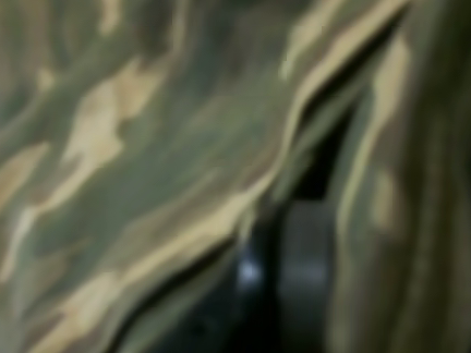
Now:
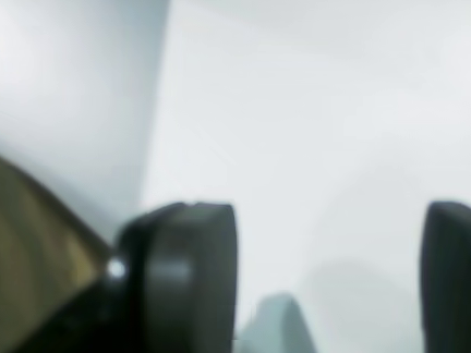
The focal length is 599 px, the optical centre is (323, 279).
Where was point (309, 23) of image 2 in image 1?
out of view
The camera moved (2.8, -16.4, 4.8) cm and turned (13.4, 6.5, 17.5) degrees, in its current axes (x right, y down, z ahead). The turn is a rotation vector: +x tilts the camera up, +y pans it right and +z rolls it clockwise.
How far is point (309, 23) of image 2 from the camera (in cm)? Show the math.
Match in image 1: out of view, so can't triangulate
Depth by eye ≈ 13.9 cm
